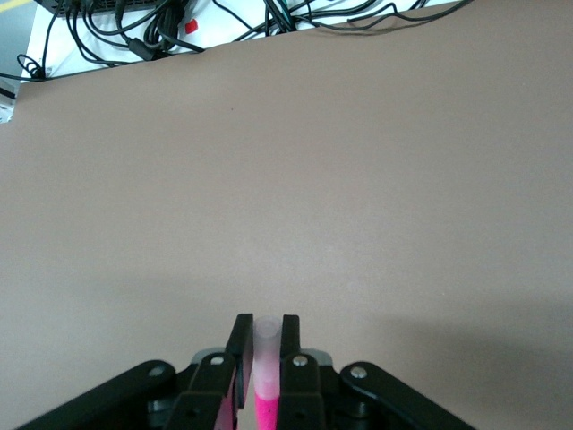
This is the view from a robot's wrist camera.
What's the straight distance from the spot at pixel x=116, y=256 over to the pink marker @ x=265, y=381? roughly 35.7 cm
Could you work out the distance between the spot at pixel x=515, y=397 and the spot at pixel x=269, y=35? roughly 44.9 cm
Range to the pink marker @ x=265, y=381? roughly 15.9 cm
How far is the spot at pixel x=180, y=374 from where the picture was taken? roughly 11.9 cm
Pick the nearer of the spot at pixel x=269, y=35 and the spot at pixel x=377, y=124. the spot at pixel x=377, y=124
Is the spot at pixel x=353, y=141 more than 20 cm from where the picture was taken? yep
